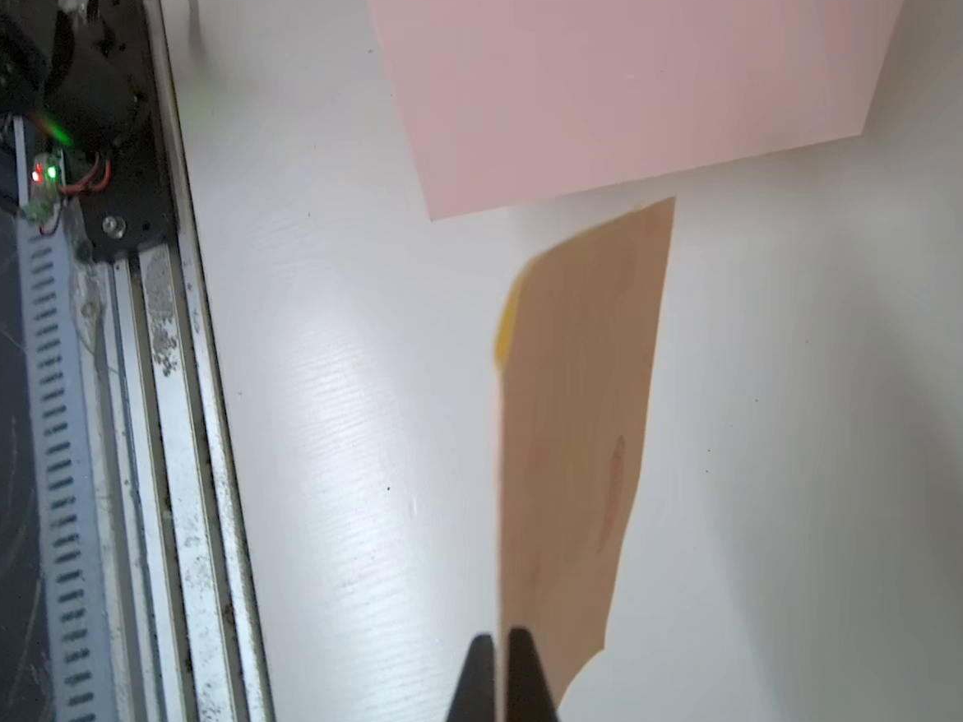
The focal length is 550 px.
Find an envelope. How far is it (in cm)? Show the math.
Position in the image: (627, 25)
Opposite edges: (381, 43), (887, 43)
Size in the image = 887 - 381 = 506 px
Physical size: about 22.5 cm
Distance = focal length * physical size / size in the image = 550 * 22.5 / 506 = 24.5 cm
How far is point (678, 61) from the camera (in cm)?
24.5
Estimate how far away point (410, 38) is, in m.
0.23
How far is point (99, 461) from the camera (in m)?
0.36
